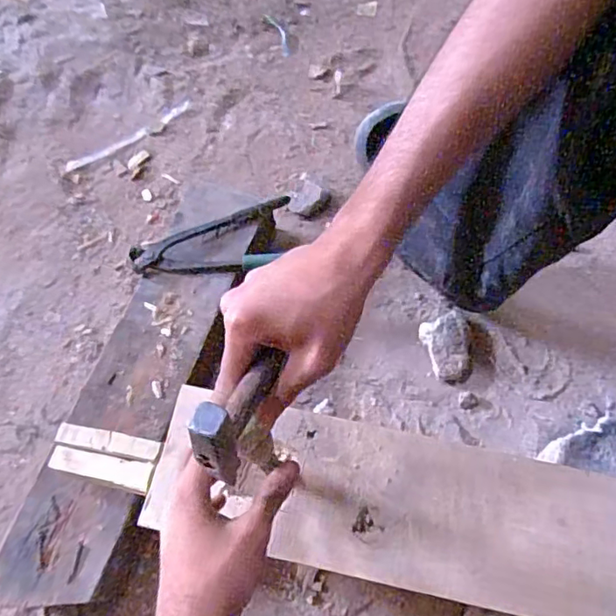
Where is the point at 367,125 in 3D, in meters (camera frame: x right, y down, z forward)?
(0.069, -0.210, 0.633)

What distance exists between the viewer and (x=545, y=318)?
0.723 meters

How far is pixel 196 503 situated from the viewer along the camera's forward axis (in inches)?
14.06

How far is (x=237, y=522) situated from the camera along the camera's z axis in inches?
13.83

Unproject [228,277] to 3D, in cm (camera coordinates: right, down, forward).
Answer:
(-10.0, -3.8, 69.4)

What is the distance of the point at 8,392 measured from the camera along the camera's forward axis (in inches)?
28.45

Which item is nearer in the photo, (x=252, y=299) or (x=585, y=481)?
(x=252, y=299)

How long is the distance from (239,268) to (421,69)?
50.7 cm

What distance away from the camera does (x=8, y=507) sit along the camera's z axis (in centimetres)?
66.8

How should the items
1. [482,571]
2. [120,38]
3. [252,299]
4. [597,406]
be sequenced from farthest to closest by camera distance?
[120,38]
[597,406]
[482,571]
[252,299]

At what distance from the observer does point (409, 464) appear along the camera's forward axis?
1.732ft

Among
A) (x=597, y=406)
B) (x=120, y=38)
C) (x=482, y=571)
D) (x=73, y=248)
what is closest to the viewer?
(x=482, y=571)

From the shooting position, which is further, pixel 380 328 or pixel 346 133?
pixel 346 133

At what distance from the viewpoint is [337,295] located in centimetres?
33.9

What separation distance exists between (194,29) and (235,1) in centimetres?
9.9

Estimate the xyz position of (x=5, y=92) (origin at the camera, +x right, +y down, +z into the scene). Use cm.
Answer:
(-51.6, -36.8, 94.0)

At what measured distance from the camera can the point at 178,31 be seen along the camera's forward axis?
1001 millimetres

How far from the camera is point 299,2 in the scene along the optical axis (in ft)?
3.314

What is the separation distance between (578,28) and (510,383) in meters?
0.471

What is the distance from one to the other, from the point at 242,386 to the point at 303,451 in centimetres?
21.6

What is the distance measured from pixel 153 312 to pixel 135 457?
19.8 centimetres

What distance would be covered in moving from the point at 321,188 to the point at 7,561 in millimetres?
585

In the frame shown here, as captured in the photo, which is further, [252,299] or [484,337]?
[484,337]
